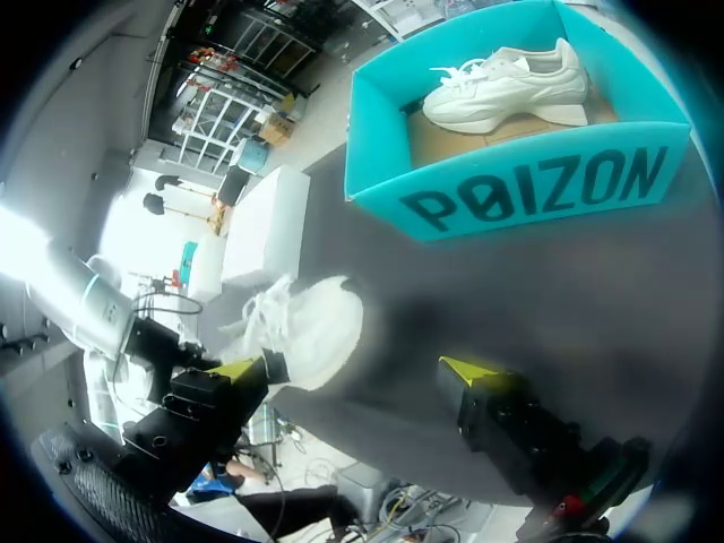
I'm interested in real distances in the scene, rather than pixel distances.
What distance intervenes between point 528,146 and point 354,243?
35.9cm

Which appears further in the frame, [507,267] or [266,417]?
[266,417]

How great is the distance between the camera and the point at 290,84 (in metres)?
2.639

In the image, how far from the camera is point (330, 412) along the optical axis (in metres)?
0.420

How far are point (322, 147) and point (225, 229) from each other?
2.822 metres

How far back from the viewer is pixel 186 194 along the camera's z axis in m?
3.598

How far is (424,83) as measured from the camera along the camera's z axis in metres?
0.315

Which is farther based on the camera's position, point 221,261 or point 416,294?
point 221,261

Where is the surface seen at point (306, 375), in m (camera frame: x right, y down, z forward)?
(-0.055, 0.115, 0.248)

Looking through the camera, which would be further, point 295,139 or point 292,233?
point 295,139

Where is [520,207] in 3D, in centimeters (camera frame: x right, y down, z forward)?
(18.2, -7.1, 20.8)

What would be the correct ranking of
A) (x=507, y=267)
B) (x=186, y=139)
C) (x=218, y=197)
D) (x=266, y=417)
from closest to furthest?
(x=507, y=267), (x=218, y=197), (x=266, y=417), (x=186, y=139)

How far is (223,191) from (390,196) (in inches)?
68.46

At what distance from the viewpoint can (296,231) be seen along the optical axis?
0.583 meters

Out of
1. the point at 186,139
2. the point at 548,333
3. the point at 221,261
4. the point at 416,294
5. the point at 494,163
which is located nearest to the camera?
the point at 494,163

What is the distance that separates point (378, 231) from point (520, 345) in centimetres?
29.6

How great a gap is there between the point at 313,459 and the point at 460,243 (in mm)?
1976

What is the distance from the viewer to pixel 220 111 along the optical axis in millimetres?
2890

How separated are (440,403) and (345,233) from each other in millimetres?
356

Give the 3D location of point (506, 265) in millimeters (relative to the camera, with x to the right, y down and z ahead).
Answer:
(191, -9, 258)

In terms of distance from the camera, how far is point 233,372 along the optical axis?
0.083m

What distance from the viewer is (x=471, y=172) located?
6.81 inches

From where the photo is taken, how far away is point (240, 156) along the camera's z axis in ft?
9.948
